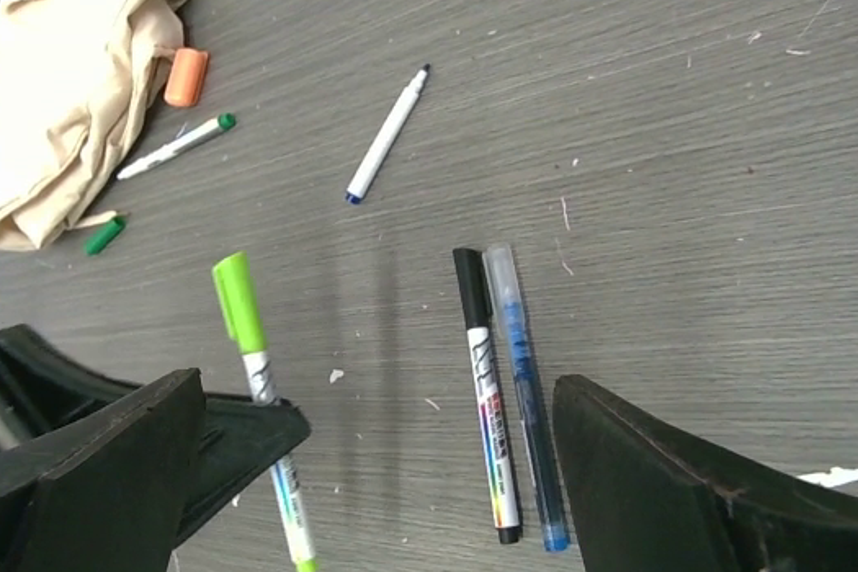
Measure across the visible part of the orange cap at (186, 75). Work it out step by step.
Actual span ≈ 4.3 cm
Edge pixels: (178, 107), (194, 49)
Span in the image = √((194 - 178)² + (107 - 49)²) = 60 px
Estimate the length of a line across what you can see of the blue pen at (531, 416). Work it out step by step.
Actual span ≈ 14.1 cm
Edge pixels: (495, 245), (560, 550)
Span in the image = √((560 - 495)² + (550 - 245)²) = 312 px
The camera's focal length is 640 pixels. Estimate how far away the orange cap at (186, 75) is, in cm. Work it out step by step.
Distance = focal length × actual span / span in the image = 640 × 4.3 / 60 = 45.9 cm
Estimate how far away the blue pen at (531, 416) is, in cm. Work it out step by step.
Distance = focal length × actual span / span in the image = 640 × 14.1 / 312 = 28.9 cm
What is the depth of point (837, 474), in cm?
23.0
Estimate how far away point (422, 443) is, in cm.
32.8
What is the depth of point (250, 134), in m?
0.44
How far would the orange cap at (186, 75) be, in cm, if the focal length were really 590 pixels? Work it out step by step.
Distance = focal length × actual span / span in the image = 590 × 4.3 / 60 = 42.3 cm
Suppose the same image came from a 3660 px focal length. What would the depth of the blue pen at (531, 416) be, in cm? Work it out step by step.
Distance = focal length × actual span / span in the image = 3660 × 14.1 / 312 = 165.4 cm
